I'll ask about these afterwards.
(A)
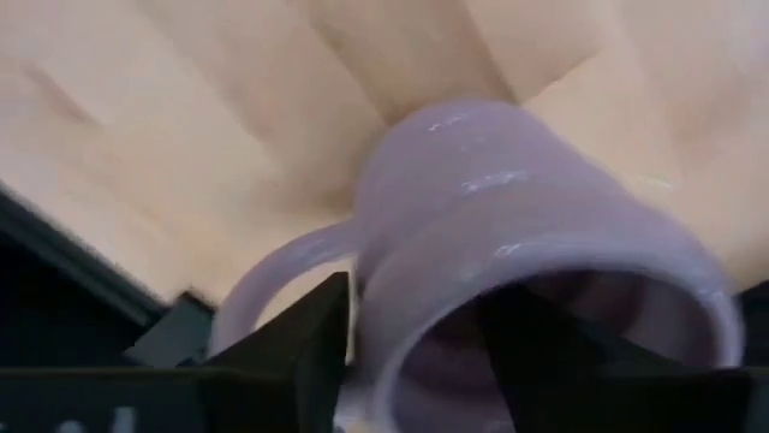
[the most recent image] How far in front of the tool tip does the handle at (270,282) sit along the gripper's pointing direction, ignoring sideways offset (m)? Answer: ~0.030 meters
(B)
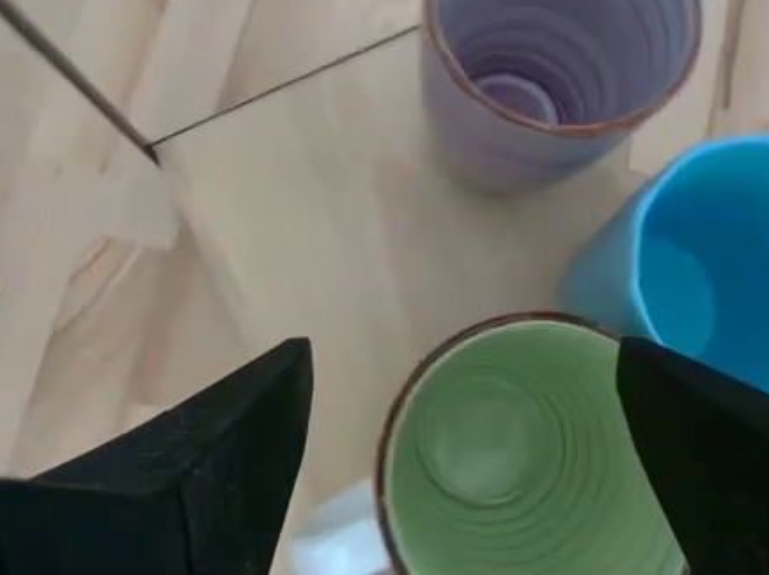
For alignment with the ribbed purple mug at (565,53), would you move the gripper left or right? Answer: Right
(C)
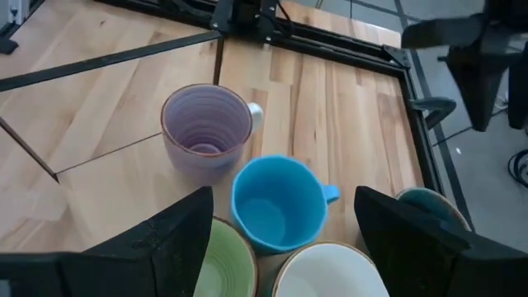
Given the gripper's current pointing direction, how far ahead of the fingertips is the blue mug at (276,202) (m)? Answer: ~0.185 meters
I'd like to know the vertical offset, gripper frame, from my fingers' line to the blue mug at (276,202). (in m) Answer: Down by 0.118 meters
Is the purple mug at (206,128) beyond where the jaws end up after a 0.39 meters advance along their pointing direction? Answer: No
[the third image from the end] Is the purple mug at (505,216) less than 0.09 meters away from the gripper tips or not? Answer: Yes
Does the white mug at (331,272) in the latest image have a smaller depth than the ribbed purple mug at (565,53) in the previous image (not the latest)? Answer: Yes
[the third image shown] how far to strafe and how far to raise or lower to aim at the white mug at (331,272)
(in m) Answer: Right by 0.042 meters, then down by 0.103 meters
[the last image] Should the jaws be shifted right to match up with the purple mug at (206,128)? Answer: No
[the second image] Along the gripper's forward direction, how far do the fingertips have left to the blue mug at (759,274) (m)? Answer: ~0.115 meters
